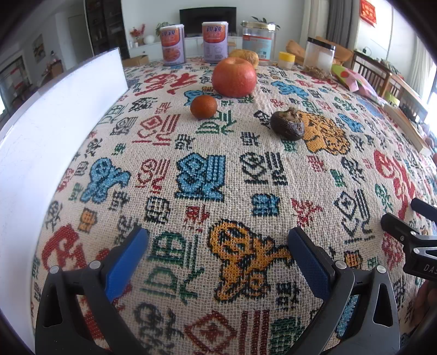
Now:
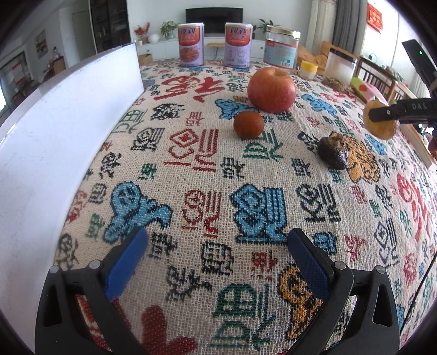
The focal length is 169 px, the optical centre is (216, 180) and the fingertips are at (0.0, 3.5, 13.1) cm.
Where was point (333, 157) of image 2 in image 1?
[283, 127]
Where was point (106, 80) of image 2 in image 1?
[92, 82]
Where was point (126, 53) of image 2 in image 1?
[110, 58]
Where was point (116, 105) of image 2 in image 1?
[101, 102]
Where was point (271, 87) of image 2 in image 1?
[228, 74]
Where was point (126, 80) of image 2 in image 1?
[110, 81]
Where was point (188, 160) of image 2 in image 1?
[150, 138]
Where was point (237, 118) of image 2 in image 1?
[192, 102]
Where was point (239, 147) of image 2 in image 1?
[194, 126]
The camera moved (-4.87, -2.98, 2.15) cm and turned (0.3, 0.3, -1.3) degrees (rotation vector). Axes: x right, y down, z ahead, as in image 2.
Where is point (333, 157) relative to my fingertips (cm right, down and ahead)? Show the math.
Same point in image 1: (283, 127)
Lens distortion: too large to triangulate
Depth ≈ 14.2 cm
Right of the camera ≈ 12.0 cm
Down from the camera ≈ -2.4 cm
Offset = (right, down, depth) − fingertips = (12.0, -2.4, 14.2) − (0.0, 3.5, 13.1) = (12.0, -5.9, 1.1) cm
Would closing now pinch that exact spot? no
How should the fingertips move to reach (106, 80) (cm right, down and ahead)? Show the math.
Same point in image 1: (92, 82)
Lens distortion: too large to triangulate
Depth ≈ 15.1 cm
Right of the camera ≈ -13.9 cm
Down from the camera ≈ -12.6 cm
Offset = (right, down, depth) − fingertips = (-13.9, -12.6, 15.1) − (0.0, 3.5, 13.1) = (-13.9, -16.1, 2.0) cm
Would closing now pinch that exact spot? no
